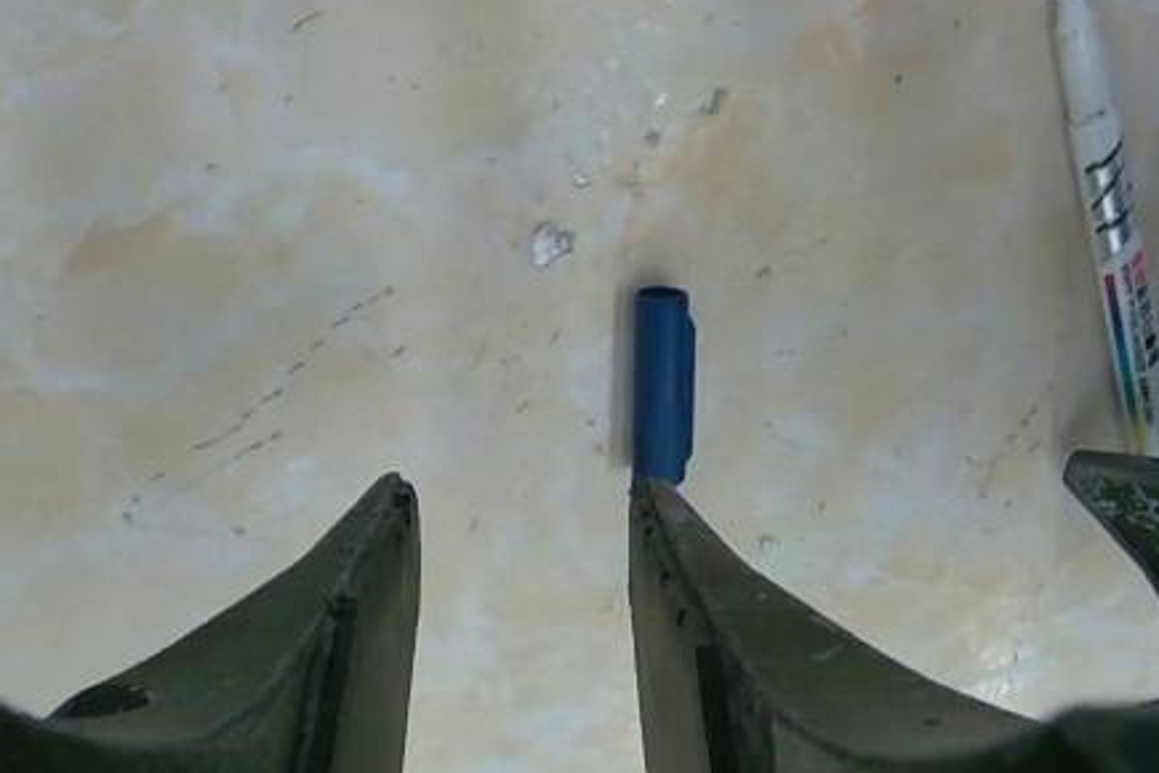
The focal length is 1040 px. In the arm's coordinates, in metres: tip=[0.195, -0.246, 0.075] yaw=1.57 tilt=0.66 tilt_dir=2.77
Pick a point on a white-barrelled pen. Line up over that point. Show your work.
White-barrelled pen: pixel (1096, 129)
Spot straight below the gripper: (444, 389)
Gap right in the image ≈ 0.144 m
Gap up in the image ≈ 0.049 m
Image right, in the arm's axes = (cos(yaw), sin(yaw)) = (cos(1.57), sin(1.57)) = (0.001, 1.000)
Image up, in the arm's axes = (-sin(yaw), cos(yaw)) = (-1.000, 0.001)
Move = gap right × image right + gap up × image up = 0.144 × (0.001, 1.000) + 0.049 × (-1.000, 0.001) = (-0.049, 0.144) m
Goal = tip + move = (0.195, -0.246) + (-0.049, 0.144) = (0.146, -0.102) m
Distance to move = √((-0.049)² + 0.144²) = 0.152 m
Lined up before moving (within 0.02 m)? 0.152 ≥ 0.02, so no
